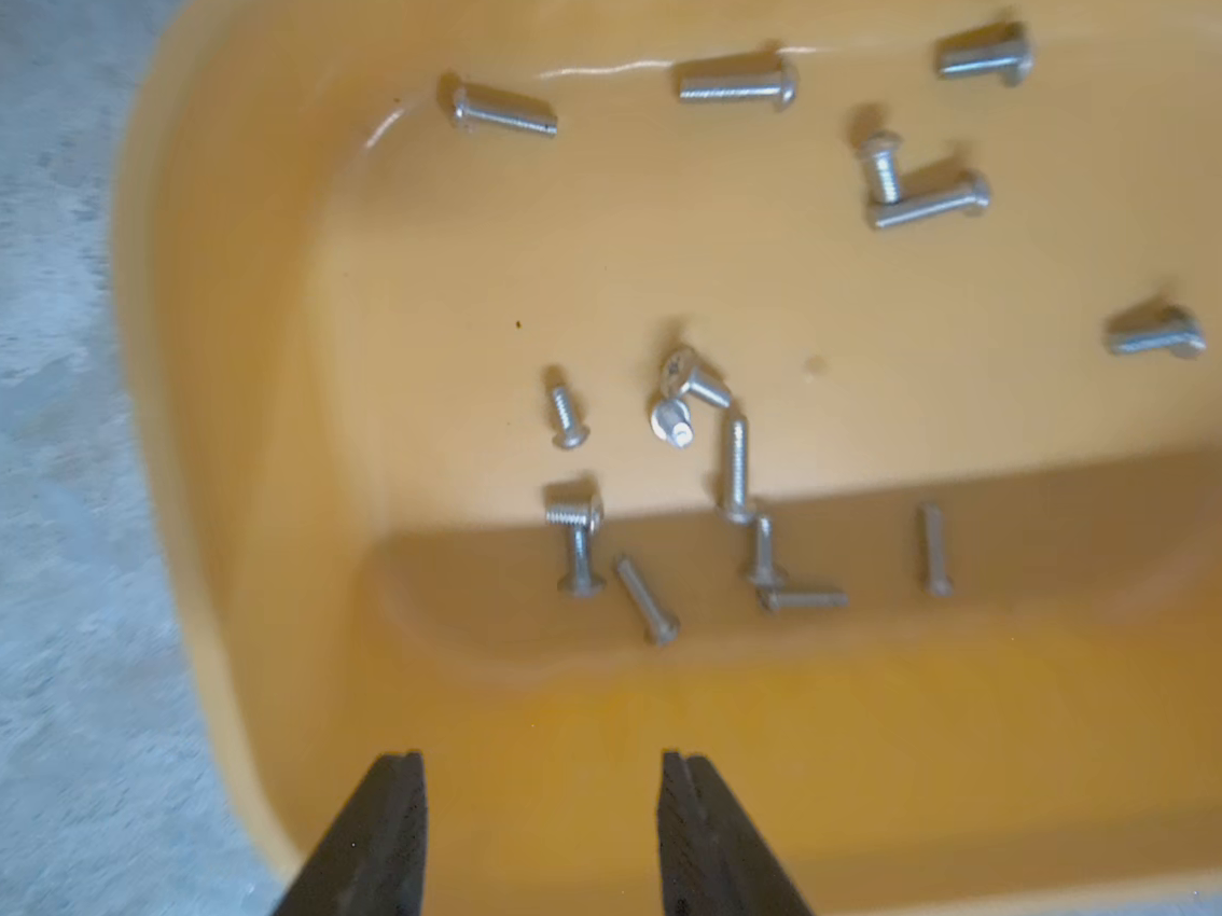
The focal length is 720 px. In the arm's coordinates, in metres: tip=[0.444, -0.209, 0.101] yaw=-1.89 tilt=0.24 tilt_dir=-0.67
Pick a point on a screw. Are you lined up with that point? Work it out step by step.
Screw: pixel (664, 628)
Spot straight below the gripper: (527, 507)
Gap right in the image: about 0.032 m
Gap up in the image: about -0.031 m
Image right, in the arm's axes = (cos(yaw), sin(yaw)) = (cos(-1.89), sin(-1.89)) = (-0.314, -0.949)
Image up, in the arm's axes = (-sin(yaw), cos(yaw)) = (0.949, -0.314)
Move = gap right * image right + gap up * image up = 0.032 * (-0.314, -0.949) + (-0.031) * (0.949, -0.314) = (-0.039, -0.021) m
New position = tip + move = (0.444, -0.209) + (-0.039, -0.021) = (0.405, -0.230) m
Length of the move = sqrt((-0.039)^2 + (-0.021)^2) = 0.044 m
Lined up (within 0.02 m)? 0.044 >= 0.02, so no
